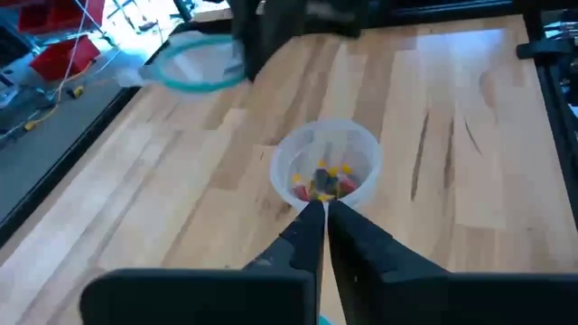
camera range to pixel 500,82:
41 centimetres
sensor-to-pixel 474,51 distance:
46 centimetres
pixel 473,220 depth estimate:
31 centimetres
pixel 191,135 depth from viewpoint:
53 centimetres
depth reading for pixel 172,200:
44 centimetres
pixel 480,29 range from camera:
50 centimetres
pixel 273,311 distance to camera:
4 centimetres
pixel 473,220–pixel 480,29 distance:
37 centimetres
